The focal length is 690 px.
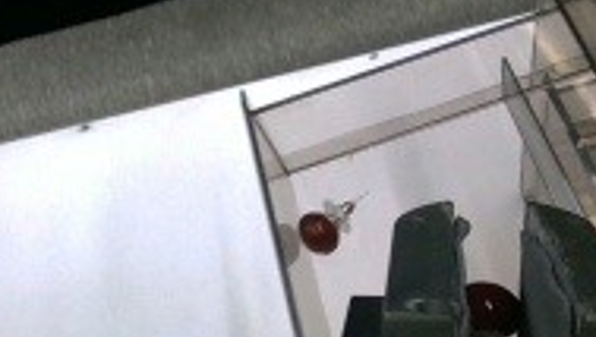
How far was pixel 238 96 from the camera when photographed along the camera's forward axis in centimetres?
30.4

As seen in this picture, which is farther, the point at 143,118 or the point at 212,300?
the point at 143,118

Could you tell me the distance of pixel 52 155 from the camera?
307 mm

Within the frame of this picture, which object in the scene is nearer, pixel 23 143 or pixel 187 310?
pixel 187 310

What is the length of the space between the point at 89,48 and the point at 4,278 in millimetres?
1027

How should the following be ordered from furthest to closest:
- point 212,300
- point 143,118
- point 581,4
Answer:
1. point 143,118
2. point 212,300
3. point 581,4

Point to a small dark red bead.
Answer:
[490,303]

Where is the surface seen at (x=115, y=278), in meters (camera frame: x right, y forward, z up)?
(-0.067, 0.272, -0.042)

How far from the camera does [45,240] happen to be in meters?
0.286

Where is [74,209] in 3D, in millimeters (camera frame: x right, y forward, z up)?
(-87, 292, -17)

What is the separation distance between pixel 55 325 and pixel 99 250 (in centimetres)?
3.2

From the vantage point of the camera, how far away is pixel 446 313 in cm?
7.5

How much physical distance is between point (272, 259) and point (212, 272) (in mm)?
23

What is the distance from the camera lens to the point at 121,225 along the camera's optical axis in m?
0.283

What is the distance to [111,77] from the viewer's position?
1.204m

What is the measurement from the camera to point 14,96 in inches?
48.43

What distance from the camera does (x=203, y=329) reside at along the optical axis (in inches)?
9.93
